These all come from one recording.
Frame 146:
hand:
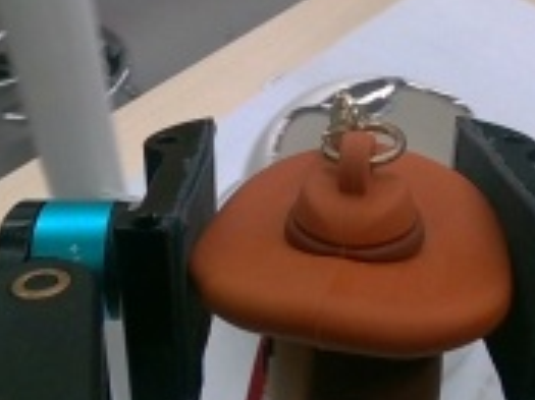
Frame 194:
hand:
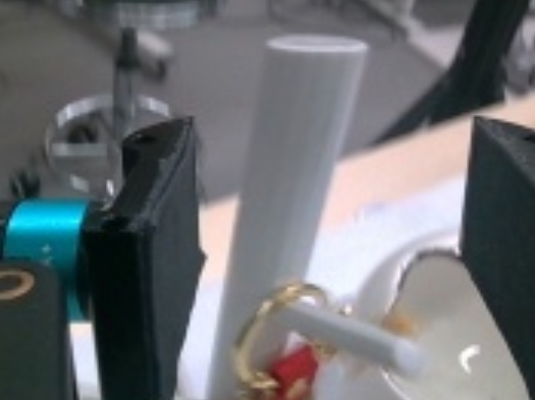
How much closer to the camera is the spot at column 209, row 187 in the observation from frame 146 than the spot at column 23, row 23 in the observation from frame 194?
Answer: 71.5 in
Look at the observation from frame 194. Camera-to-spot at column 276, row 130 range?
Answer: 5.6 in
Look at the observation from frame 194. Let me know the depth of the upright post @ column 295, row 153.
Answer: 5.7 in
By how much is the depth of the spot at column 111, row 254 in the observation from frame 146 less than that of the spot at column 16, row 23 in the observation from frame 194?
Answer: 71.7 in
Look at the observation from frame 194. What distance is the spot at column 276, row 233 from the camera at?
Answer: 6.2 in
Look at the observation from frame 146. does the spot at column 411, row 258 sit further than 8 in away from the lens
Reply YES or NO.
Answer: NO
